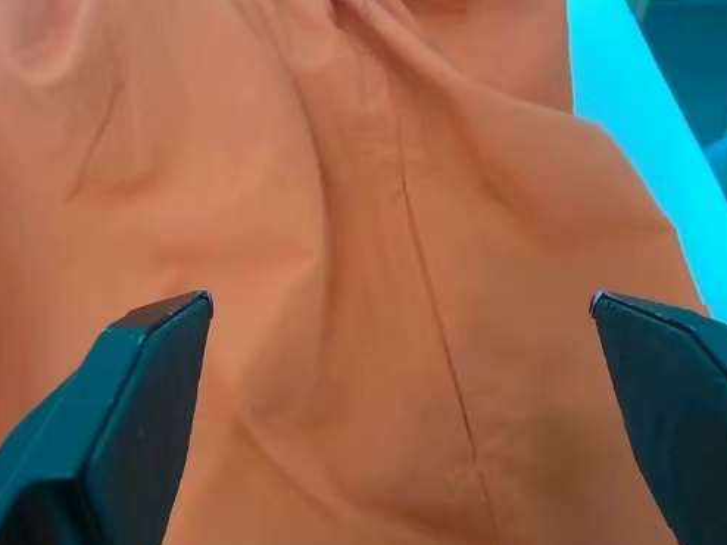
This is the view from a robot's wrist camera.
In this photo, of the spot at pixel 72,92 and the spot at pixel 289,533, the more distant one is the spot at pixel 72,92.
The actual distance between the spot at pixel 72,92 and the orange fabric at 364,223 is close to 95 mm.
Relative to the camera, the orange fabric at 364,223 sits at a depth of 164 mm.
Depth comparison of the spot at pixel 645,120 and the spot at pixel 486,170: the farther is the spot at pixel 645,120.
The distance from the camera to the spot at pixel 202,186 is 164 mm.
